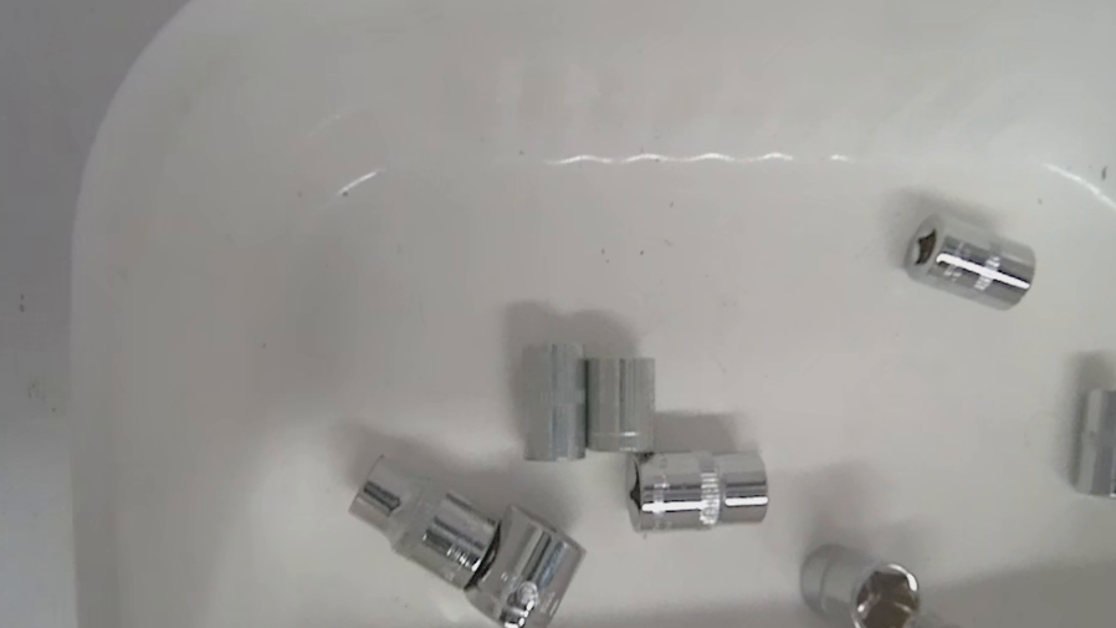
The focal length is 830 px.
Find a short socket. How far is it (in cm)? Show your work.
Position in the image: (961, 259)
Opposite edges: (911, 239), (1032, 281)
Size in the image = sqrt((1032 - 911)**2 + (281 - 239)**2) = 128 px
Physical size ~ 3.1 cm
Depth = focal length * physical size / size in the image = 830 * 3.1 / 128 = 20.1 cm
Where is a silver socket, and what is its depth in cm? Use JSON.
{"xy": [622, 378], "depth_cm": 19.1}
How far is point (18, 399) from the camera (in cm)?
17.9
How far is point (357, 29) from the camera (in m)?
0.15
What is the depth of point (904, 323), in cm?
21.0
